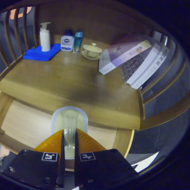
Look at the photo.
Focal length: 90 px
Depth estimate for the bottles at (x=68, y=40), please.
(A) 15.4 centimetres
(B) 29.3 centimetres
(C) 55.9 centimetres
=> (B)
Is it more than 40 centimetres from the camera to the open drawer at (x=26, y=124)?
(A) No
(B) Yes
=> (A)
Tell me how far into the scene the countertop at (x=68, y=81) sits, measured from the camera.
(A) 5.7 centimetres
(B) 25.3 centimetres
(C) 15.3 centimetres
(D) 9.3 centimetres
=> (B)
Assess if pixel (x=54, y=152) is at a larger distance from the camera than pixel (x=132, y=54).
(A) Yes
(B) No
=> (B)
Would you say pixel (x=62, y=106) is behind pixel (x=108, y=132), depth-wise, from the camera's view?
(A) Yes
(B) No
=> (B)
